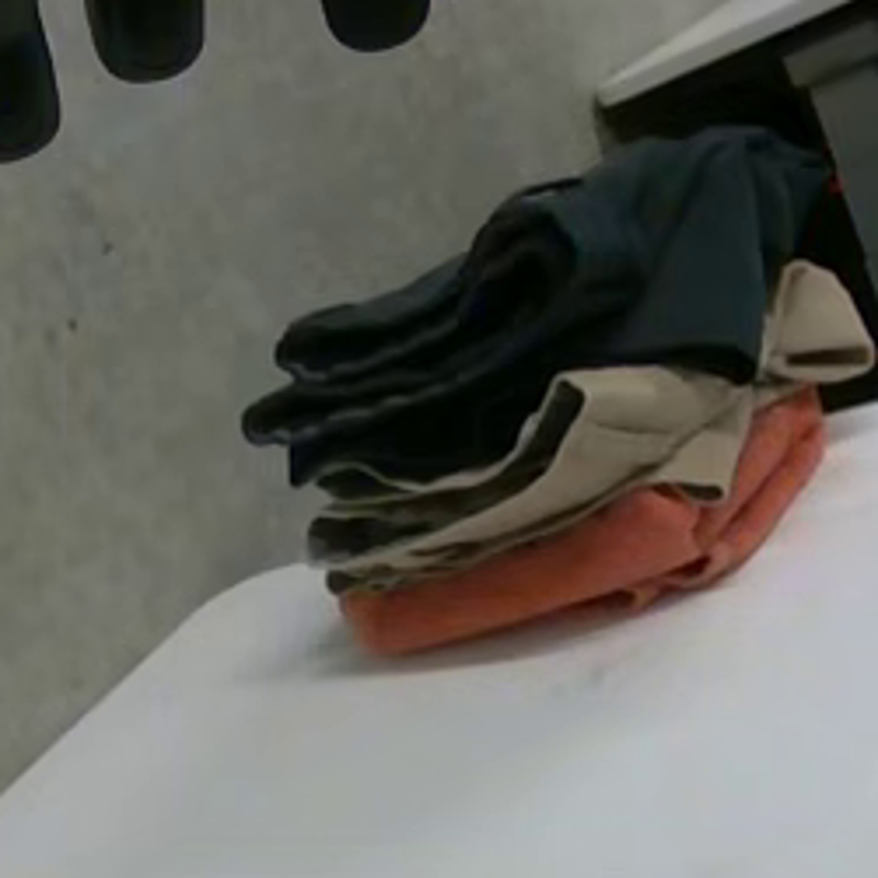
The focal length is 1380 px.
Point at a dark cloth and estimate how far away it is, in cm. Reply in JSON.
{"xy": [638, 264], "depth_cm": 55.7}
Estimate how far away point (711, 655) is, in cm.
54.5
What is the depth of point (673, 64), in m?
1.659
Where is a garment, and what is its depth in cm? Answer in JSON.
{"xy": [655, 543], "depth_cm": 57.2}
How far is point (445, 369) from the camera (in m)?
0.589
